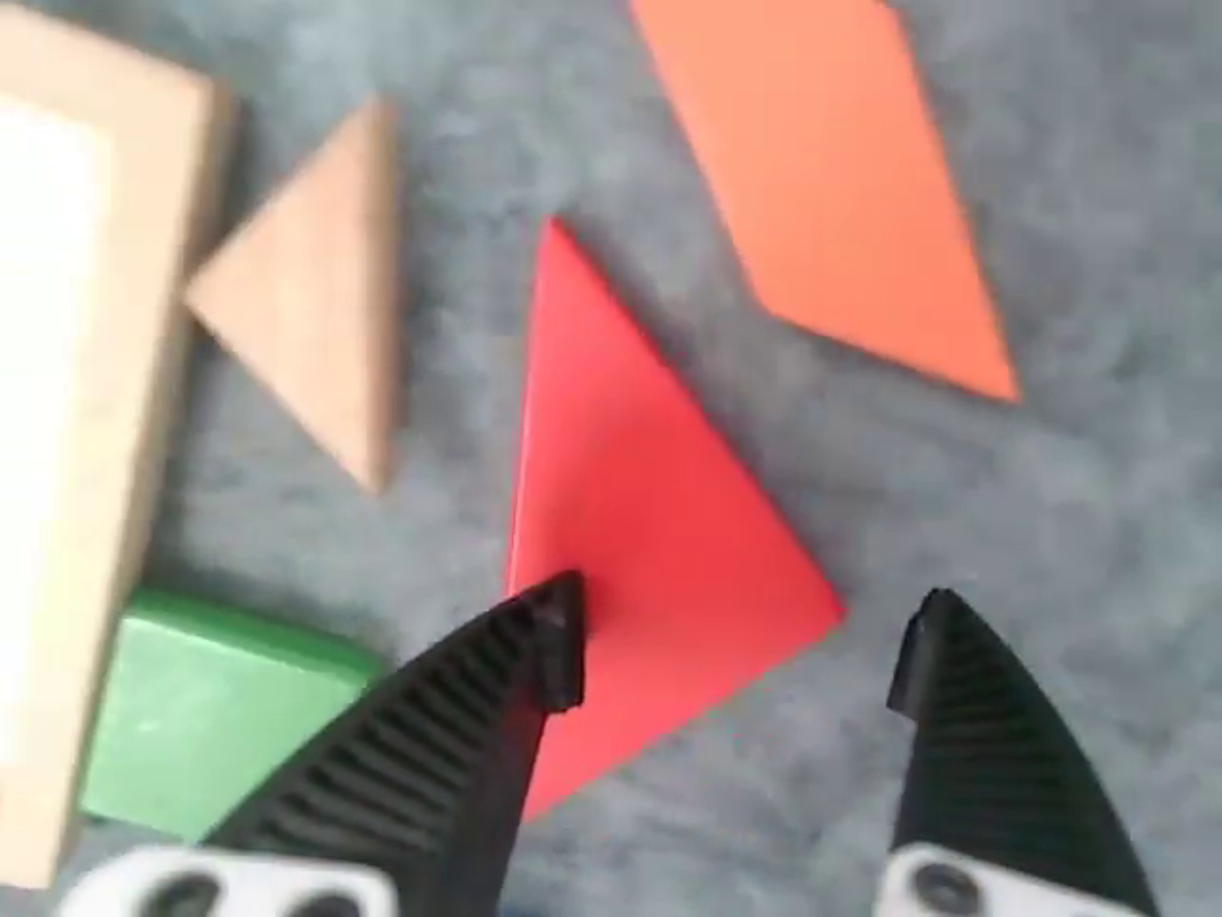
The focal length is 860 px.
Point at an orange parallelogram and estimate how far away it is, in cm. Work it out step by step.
Pixel: (831, 182)
Opposite edges: (734, 238), (941, 149)
Size in the image = √((941 - 734)² + (238 - 149)²) = 225 px
Physical size ≈ 2.5 cm
Depth = focal length · physical size / size in the image = 860 · 2.5 / 225 = 9.6 cm
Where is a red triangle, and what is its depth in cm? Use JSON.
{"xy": [642, 518], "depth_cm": 11.7}
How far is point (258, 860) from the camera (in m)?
0.07
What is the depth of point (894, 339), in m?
0.10
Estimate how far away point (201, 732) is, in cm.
12.5
